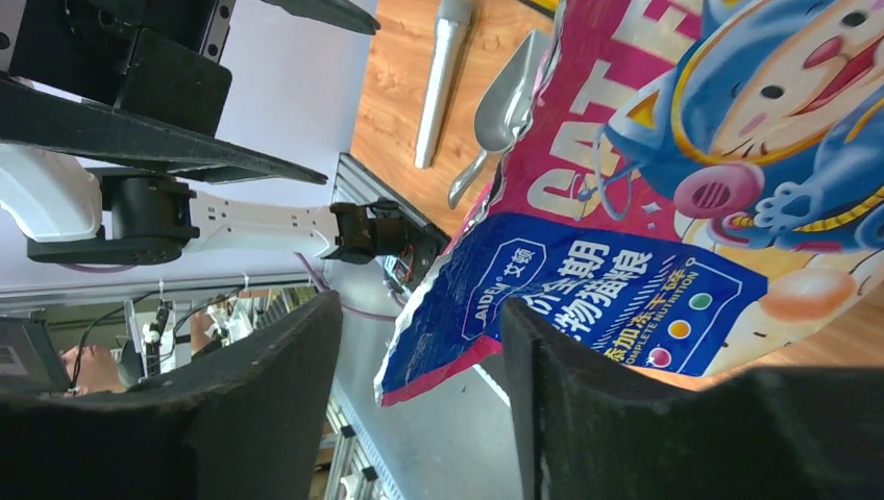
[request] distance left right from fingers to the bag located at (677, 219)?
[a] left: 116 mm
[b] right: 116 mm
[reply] b
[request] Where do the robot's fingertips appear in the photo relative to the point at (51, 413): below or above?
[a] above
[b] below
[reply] a
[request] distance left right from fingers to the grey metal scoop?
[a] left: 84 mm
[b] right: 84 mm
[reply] b
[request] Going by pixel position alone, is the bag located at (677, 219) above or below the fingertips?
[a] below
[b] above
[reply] b
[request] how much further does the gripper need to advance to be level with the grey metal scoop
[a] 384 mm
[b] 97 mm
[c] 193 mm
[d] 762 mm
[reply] a
